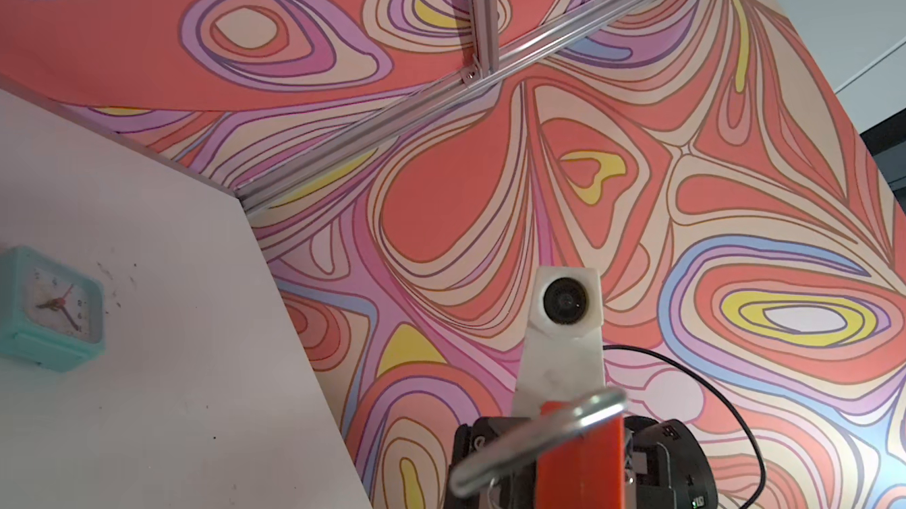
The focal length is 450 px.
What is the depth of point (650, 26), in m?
0.768
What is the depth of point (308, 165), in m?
0.742
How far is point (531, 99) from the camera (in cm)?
76.4
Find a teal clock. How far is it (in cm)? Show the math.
Position in the image: (36, 319)
Edge pixels: (27, 361), (53, 260)
Size in pixels = sqrt((53 - 27)^2 + (361 - 260)^2) = 104 px
Physical size ≈ 6.5 cm
Depth = focal length * physical size / size in pixels = 450 * 6.5 / 104 = 28.1 cm
